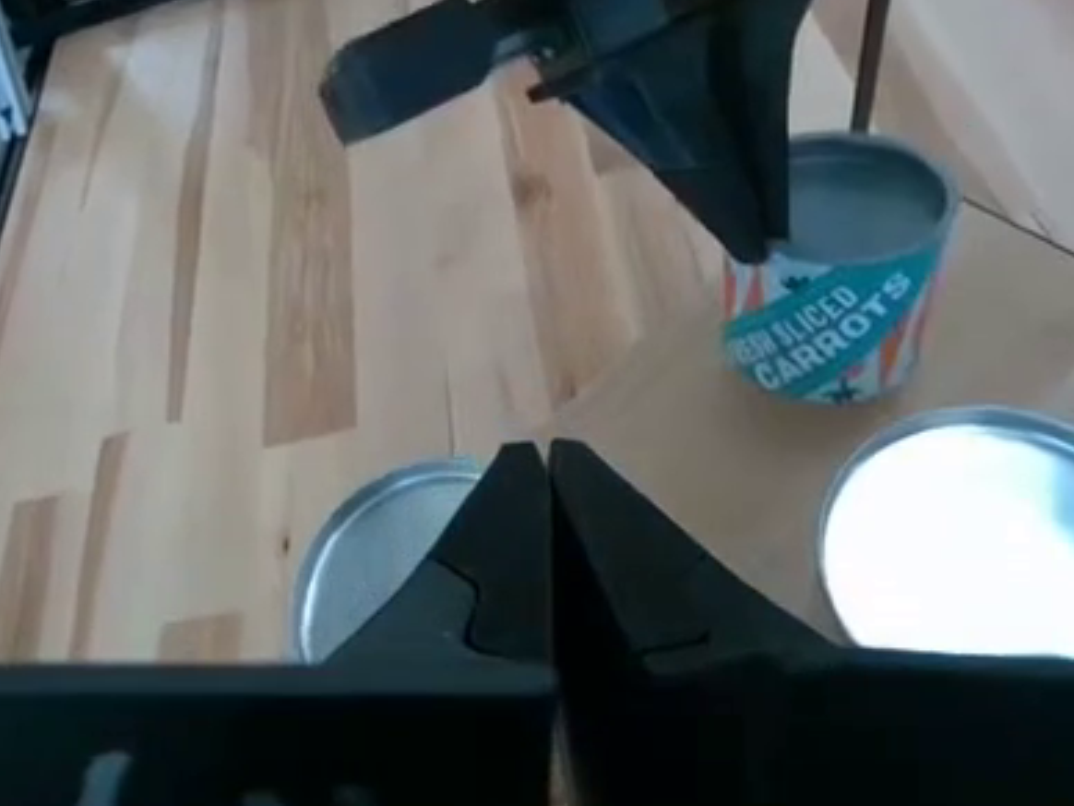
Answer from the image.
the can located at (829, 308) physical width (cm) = 4.9
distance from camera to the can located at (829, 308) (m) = 0.262
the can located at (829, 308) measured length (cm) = 8.5
